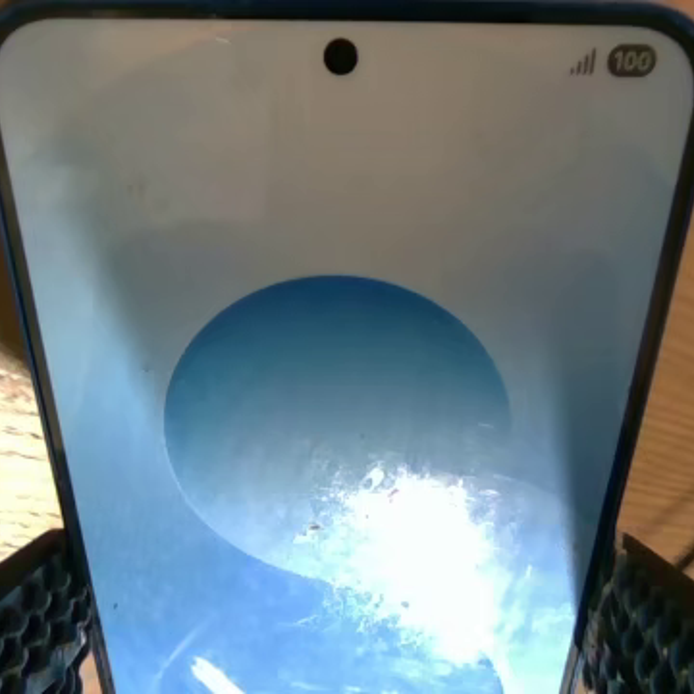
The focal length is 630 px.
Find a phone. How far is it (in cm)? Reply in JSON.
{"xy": [346, 199], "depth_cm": 6.8}
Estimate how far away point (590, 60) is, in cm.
6.1
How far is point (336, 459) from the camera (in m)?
0.08
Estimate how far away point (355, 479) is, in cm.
8.0
